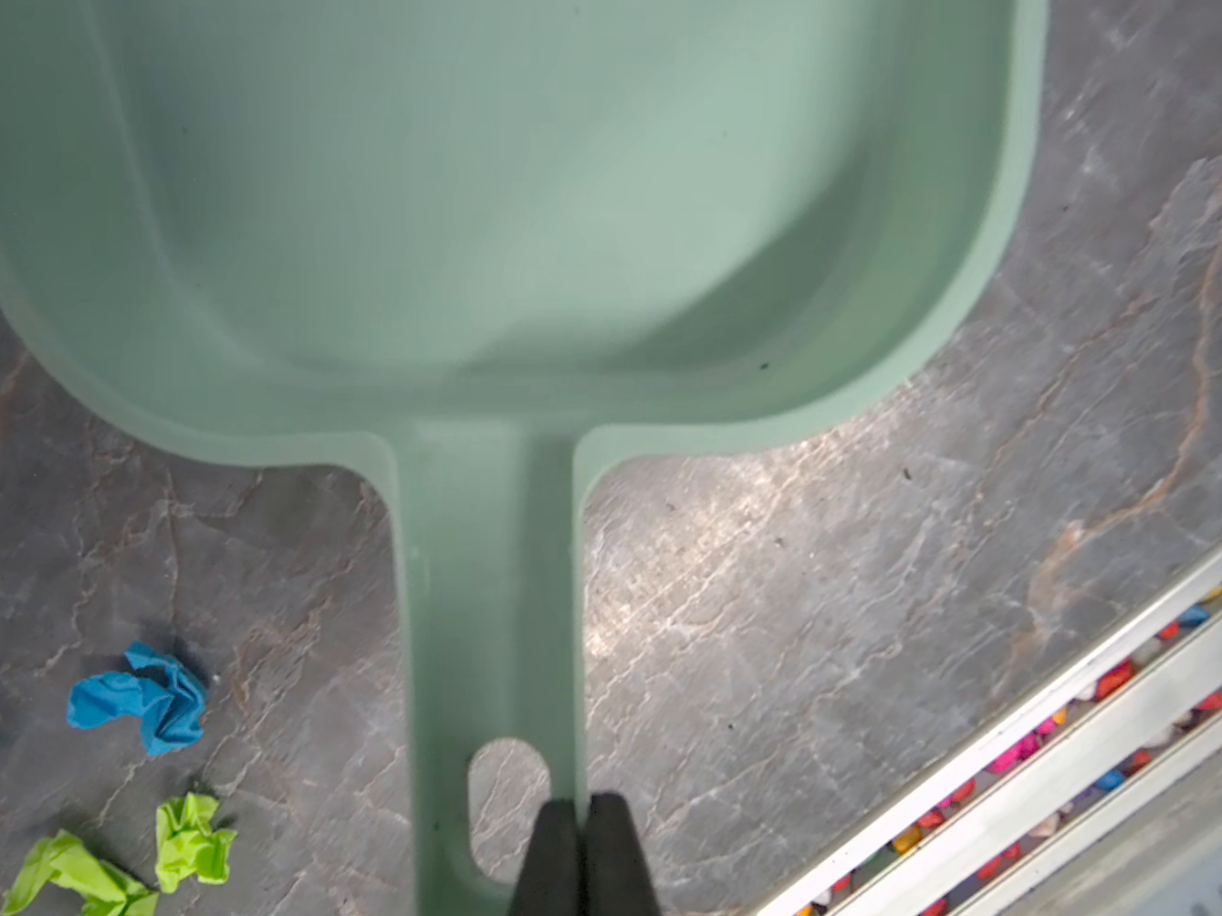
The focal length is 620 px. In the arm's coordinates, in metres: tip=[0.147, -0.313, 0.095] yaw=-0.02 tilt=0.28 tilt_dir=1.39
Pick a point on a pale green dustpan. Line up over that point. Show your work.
Pale green dustpan: at (470, 223)
Where the gripper would land: (548, 616)
Error right in the image ≈ -0.015 m
Error up in the image ≈ 0.091 m
Image right, in the arm's axes = (cos(yaw), sin(yaw)) = (cos(-0.02), sin(-0.02)) = (1.000, -0.020)
Image up, in the arm's axes = (-sin(yaw), cos(yaw)) = (0.020, 1.000)
Move = error right × image right + error up × image up = -0.015 × (1.000, -0.020) + 0.091 × (0.020, 1.000) = (-0.013, 0.091) m
Goal = tip + move = (0.147, -0.313) + (-0.013, 0.091) = (0.134, -0.222) m
Length of the move = √((-0.013)² + 0.091²) = 0.092 m
Lined up before moving (within 0.02 m)? 0.092 ≥ 0.02, so no
